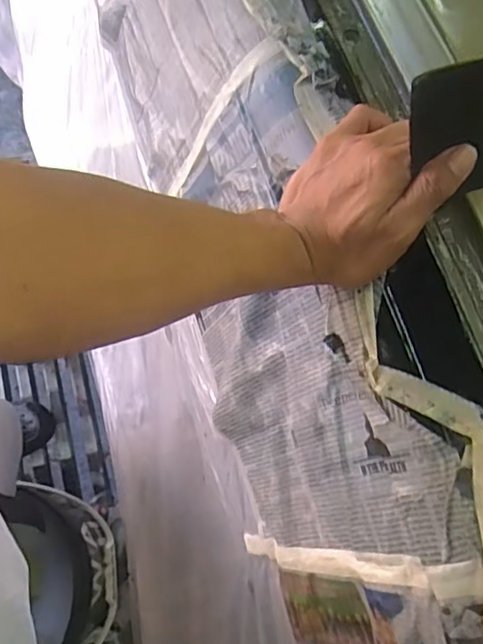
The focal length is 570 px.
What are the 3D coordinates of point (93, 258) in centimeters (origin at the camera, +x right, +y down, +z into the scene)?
(-6.9, -3.0, 26.5)

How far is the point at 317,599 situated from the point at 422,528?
143 millimetres

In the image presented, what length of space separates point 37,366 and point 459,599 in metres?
1.06

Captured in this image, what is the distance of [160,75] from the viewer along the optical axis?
584 mm

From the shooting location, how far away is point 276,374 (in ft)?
1.52

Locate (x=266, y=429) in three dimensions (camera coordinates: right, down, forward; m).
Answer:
(0.021, 0.090, 0.486)

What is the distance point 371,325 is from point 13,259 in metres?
0.23

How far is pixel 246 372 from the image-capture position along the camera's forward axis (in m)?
0.48

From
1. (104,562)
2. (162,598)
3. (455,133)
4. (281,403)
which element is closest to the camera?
(455,133)

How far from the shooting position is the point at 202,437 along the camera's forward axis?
599 mm

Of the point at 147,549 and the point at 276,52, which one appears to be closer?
the point at 276,52

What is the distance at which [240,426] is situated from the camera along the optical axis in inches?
20.25

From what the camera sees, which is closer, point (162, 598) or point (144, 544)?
point (162, 598)

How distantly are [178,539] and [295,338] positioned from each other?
42.1 cm

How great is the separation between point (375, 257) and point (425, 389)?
0.09m

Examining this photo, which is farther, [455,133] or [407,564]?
[407,564]

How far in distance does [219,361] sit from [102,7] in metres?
0.46

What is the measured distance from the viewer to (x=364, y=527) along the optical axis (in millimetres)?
399

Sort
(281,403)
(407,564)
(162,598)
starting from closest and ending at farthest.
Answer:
1. (407,564)
2. (281,403)
3. (162,598)

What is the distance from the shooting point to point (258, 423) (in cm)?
49.5

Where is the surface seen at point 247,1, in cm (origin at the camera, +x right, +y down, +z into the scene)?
(0.5, -26.5, 45.6)

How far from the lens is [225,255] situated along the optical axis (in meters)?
0.31

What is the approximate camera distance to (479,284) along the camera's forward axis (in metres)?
0.38
